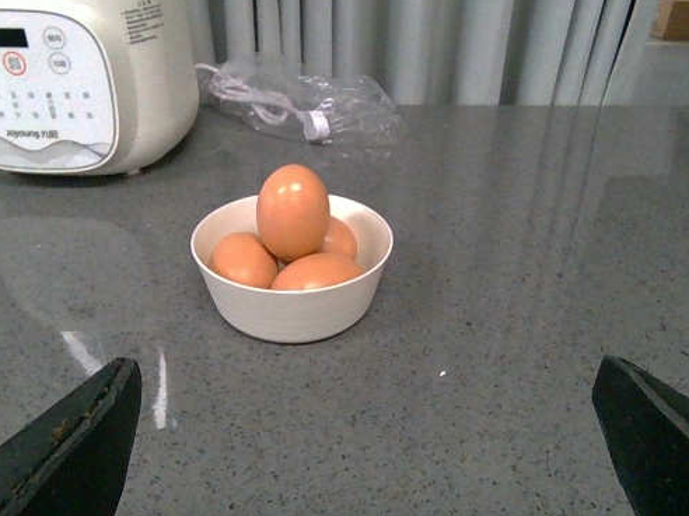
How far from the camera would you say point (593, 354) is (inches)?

Approximately 12.7 in.

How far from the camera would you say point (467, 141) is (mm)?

Depth: 613 mm.

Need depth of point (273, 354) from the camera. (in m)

The depth is 0.311 m.

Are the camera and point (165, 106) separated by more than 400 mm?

Yes.

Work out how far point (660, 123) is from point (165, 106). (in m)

About 0.562 m.

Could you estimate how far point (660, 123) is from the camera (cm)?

Around 67.1 cm.

